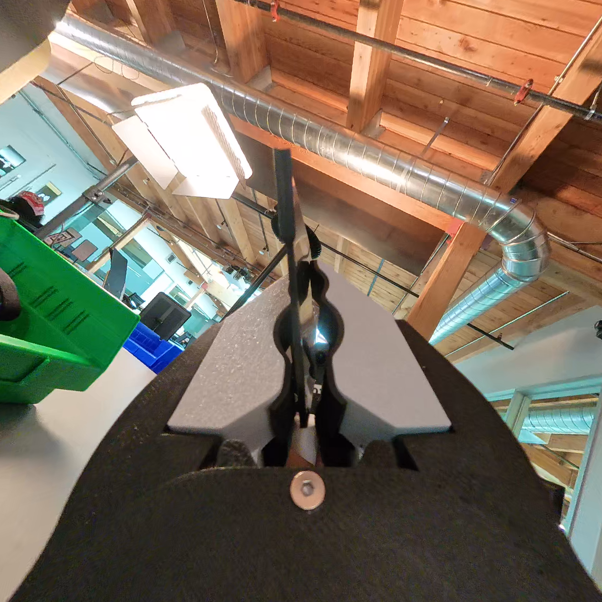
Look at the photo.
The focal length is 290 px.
Under 10 feet from the camera, the wooden ceiling at column 445, row 30? Return JSON. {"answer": true}
the camera and the point at column 576, row 401 more than 5 feet apart? Return JSON. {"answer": true}
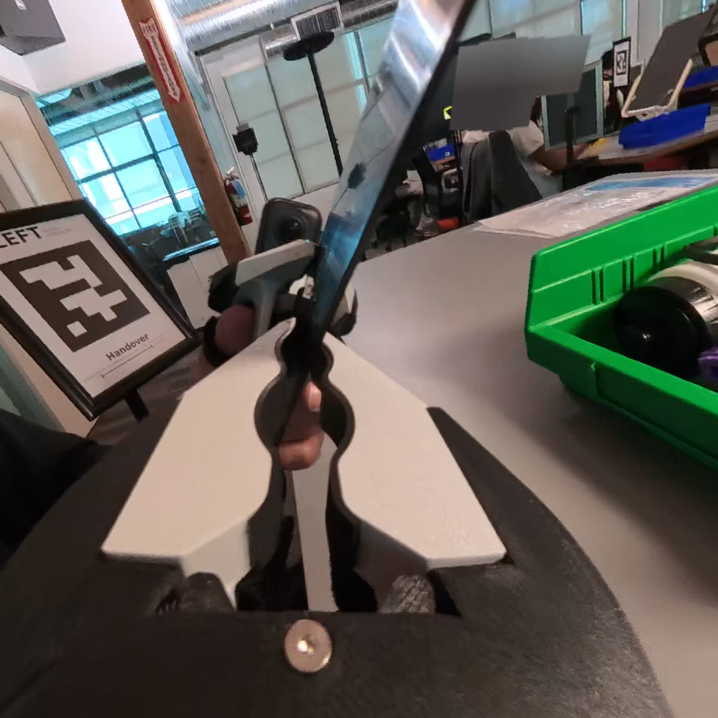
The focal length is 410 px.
Under 0.77 feet from the camera, the grey table at column 454, row 300? Return JSON. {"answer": false}
the camera and the green bin at column 644, row 384 more than 0.4 feet apart? Return JSON. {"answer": true}
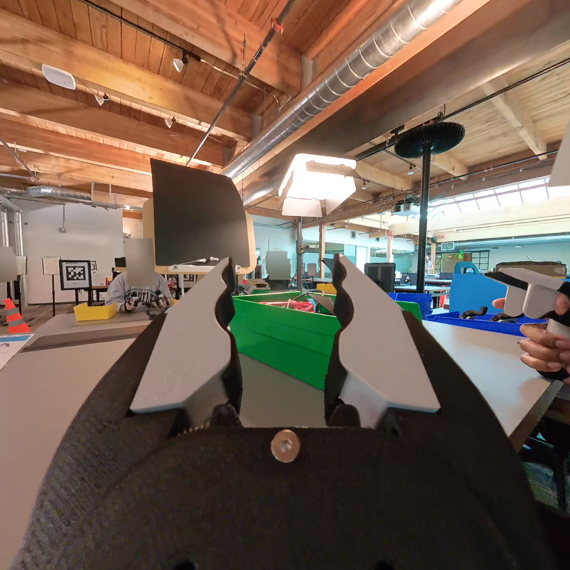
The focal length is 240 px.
Under 5 feet from the camera, the orange cone at column 14, row 314? Return JSON. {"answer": false}
the camera and the white table at column 61, row 370 more than 0.5 feet apart? Return JSON. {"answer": true}
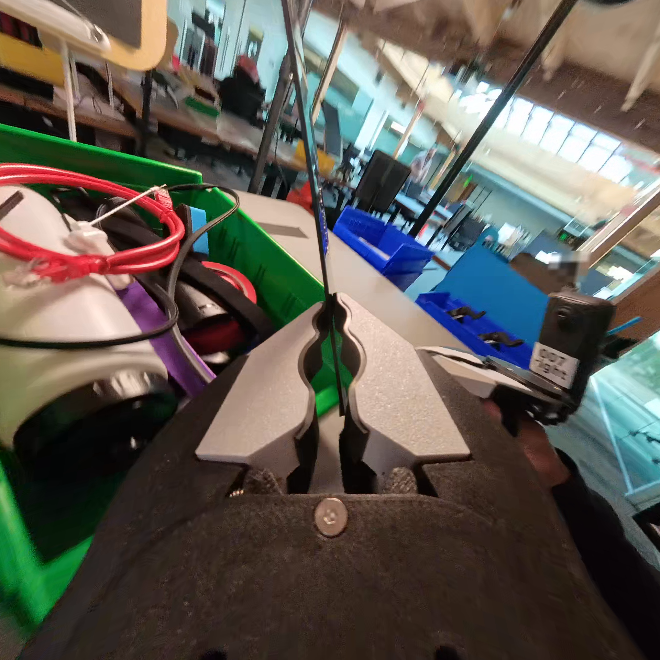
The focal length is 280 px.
Under 0.5 feet from the camera, the green bin at column 271, row 250? Return JSON. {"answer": false}
the camera and the thin black plate at column 303, row 107 more than 0.15 feet apart? Return JSON. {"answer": true}
